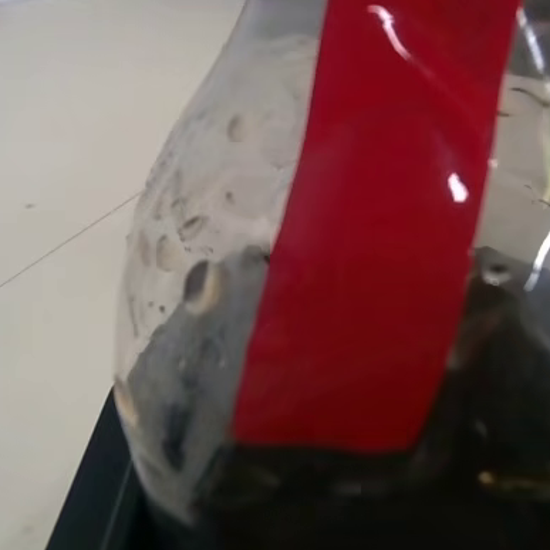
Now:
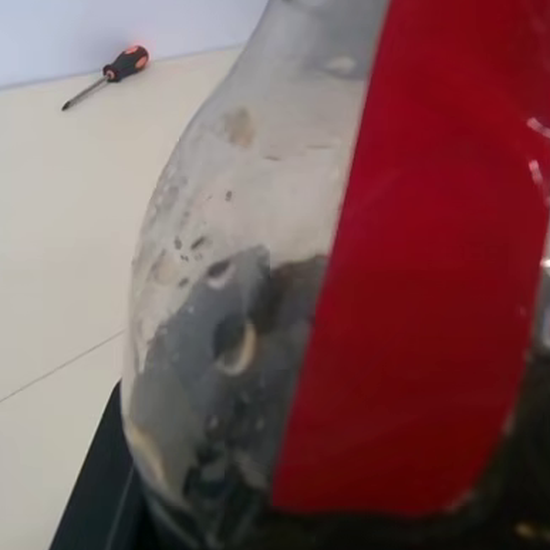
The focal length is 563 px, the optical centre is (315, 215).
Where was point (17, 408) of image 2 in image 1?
out of view
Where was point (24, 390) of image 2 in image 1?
out of view
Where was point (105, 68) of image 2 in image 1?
out of view
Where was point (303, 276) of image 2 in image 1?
moved
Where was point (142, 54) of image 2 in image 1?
out of view
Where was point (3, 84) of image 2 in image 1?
out of view
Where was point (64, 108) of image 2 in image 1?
out of view
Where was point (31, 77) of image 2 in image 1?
out of view
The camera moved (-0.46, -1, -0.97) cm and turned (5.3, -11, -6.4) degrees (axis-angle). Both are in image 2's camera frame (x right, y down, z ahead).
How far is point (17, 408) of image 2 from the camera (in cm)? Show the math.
Same point in image 1: out of view, so can't triangulate
Estimated depth ≈ 22.9 cm
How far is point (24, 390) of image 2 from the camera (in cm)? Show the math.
Same point in image 1: out of view, so can't triangulate
Estimated depth ≈ 23.8 cm
